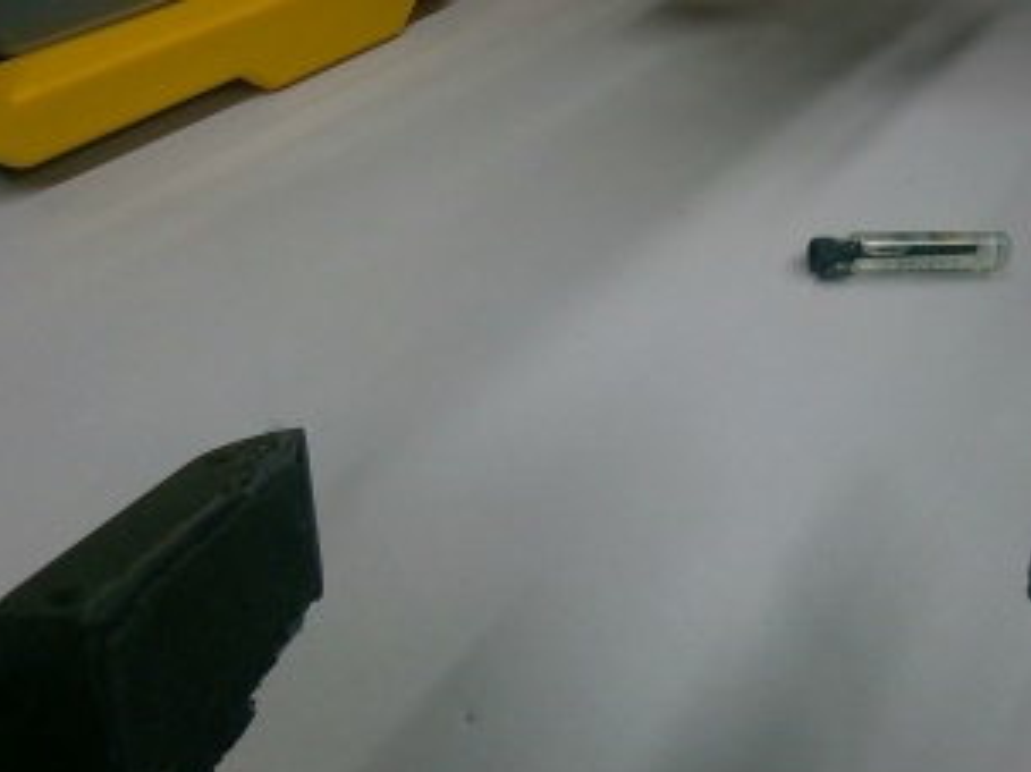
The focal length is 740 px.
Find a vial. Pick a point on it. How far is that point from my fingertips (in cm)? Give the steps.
Where the fingertips would meet: pixel (672, 457), depth ~ 11.4 cm
Vial: pixel (872, 253), depth ~ 18.3 cm
Ahead = object depth - fingertip depth = 18.3 - 11.4 = 6.9 cm
Right of the fingertips ~ 5.6 cm
Down from the fingertips ~ -4.6 cm
Straight-line distance = sqrt(ahead**2 + right**2 + down**2) = sqrt(6.9**2 + 5.6**2 + (-4.6)**2) = 10.0 cm
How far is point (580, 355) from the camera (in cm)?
16.7
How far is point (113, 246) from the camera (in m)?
0.175
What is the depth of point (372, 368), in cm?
16.0
